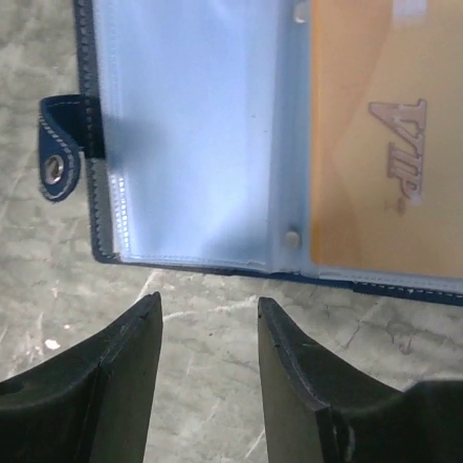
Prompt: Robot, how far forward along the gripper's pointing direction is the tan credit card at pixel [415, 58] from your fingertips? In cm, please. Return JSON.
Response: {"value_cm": 4}

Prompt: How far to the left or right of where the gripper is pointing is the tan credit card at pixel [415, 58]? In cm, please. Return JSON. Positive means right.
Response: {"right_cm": 6}

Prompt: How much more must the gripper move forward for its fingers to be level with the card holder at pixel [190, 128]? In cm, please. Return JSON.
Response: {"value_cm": 5}

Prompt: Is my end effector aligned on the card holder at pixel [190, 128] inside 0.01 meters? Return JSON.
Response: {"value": false}

